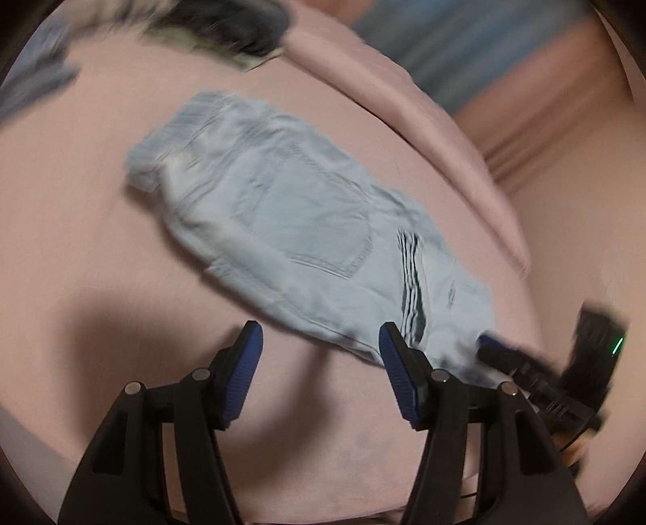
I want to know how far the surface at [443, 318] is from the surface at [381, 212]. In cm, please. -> roughly 12.9 cm
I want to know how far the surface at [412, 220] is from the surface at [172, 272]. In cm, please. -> roughly 24.5 cm
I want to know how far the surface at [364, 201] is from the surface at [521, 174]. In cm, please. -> roughly 171.1 cm
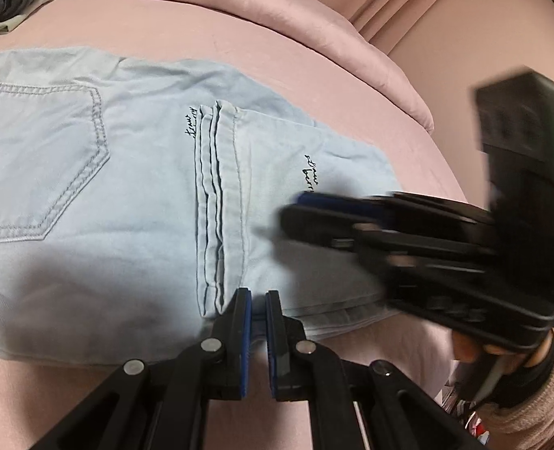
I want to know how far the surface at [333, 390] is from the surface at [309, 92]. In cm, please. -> roughly 34.8 cm
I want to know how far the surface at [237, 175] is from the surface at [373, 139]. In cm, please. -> roughly 29.7 cm
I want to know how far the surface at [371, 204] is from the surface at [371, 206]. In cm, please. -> roughly 0.1 cm
